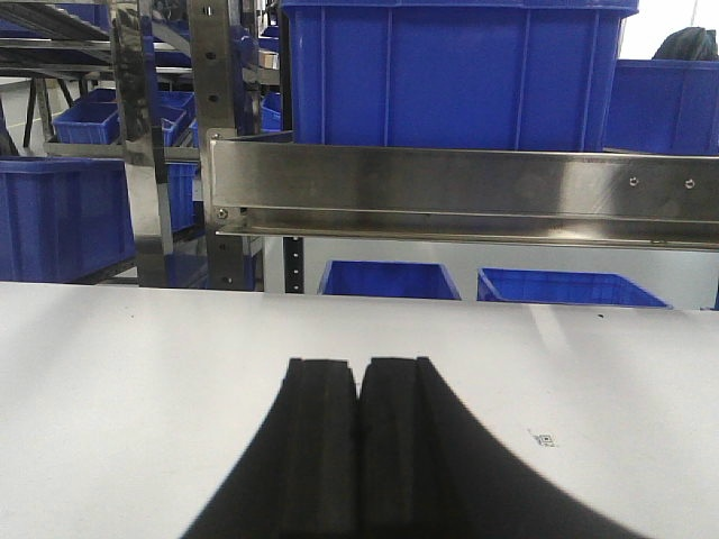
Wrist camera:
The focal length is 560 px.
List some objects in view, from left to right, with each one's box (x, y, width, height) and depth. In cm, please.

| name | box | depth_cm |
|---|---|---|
| blue plastic bin | [0, 157, 135, 125] | 76.9 |
| metal shelving rack | [0, 0, 206, 286] | 99.0 |
| metal shelving rack | [190, 0, 529, 290] | 59.6 |
| blue plastic bin | [283, 0, 355, 150] | 57.4 |
| blue plastic bin | [606, 61, 113, 94] | 106.3 |

